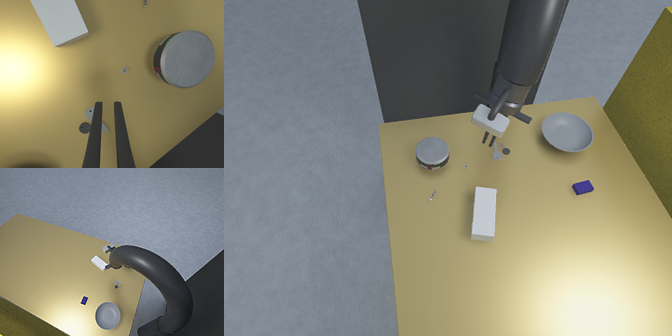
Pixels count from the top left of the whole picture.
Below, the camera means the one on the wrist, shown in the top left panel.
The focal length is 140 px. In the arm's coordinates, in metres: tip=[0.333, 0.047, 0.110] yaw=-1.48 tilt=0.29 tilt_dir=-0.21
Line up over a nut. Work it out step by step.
Nut: at (126, 70)
Where the gripper would land: (102, 82)
Offset right in the image ≈ 0.039 m
Offset up in the image ≈ 0.021 m
Image right, in the arm's axes = (cos(yaw), sin(yaw)) = (cos(-1.48), sin(-1.48)) = (0.091, -0.996)
Image up, in the arm's axes = (-sin(yaw), cos(yaw)) = (0.996, 0.091)
Move = offset right · image right + offset up · image up = 0.039 · (0.091, -0.996) + 0.021 · (0.996, 0.091) = (0.024, -0.037) m
New position = tip + move = (0.333, 0.047) + (0.024, -0.037) = (0.357, 0.010) m
Distance to move = √(0.024² + (-0.037)²) = 0.044 m
Lined up to begin with (within 0.02 m)? 0.044 ≥ 0.02, so no
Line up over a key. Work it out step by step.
Key: at (90, 117)
Where the gripper would land: (102, 82)
Offset right in the image ≈ -0.022 m
Offset up in the image ≈ -0.059 m
Image right, in the arm's axes = (cos(yaw), sin(yaw)) = (cos(-1.48), sin(-1.48)) = (0.091, -0.996)
Image up, in the arm's axes = (-sin(yaw), cos(yaw)) = (0.996, 0.091)
Move = offset right · image right + offset up · image up = -0.022 · (0.091, -0.996) + (-0.059) · (0.996, 0.091) = (-0.061, 0.017) m
New position = tip + move = (0.333, 0.047) + (-0.061, 0.017) = (0.272, 0.064) m
Distance to move = √((-0.061)² + 0.017²) = 0.063 m
Lined up to begin with (within 0.02 m)? 0.063 ≥ 0.02, so no
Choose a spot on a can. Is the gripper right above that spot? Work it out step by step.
Can: at (184, 58)
Where the gripper would land: (102, 82)
Offset right in the image ≈ 0.115 m
Offset up in the image ≈ 0.040 m
Image right, in the arm's axes = (cos(yaw), sin(yaw)) = (cos(-1.48), sin(-1.48)) = (0.091, -0.996)
Image up, in the arm's axes = (-sin(yaw), cos(yaw)) = (0.996, 0.091)
Move = offset right · image right + offset up · image up = 0.115 · (0.091, -0.996) + 0.040 · (0.996, 0.091) = (0.050, -0.111) m
New position = tip + move = (0.333, 0.047) + (0.050, -0.111) = (0.383, -0.064) m
Distance to move = √(0.050² + (-0.111)²) = 0.122 m
Lined up (within 0.02 m)? 0.122 ≥ 0.02, so no
